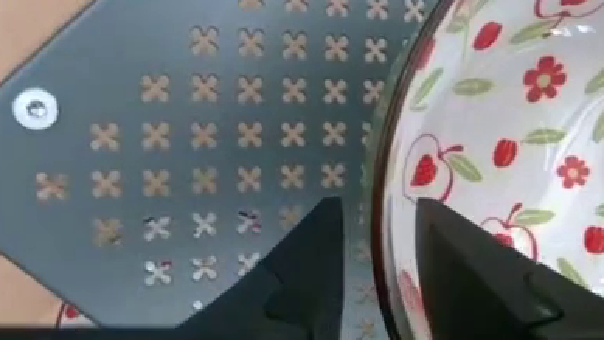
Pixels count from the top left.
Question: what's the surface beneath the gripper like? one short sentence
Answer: It's a grey panel with rows of cut-out holes.

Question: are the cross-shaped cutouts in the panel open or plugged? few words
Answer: open, you can see through

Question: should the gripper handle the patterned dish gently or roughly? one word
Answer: Gently

Question: distance camera the grey perforated metal shelf at 216,97
A rough figure will do.
Answer: About 14 centimeters

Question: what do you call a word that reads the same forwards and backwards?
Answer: a palindrome

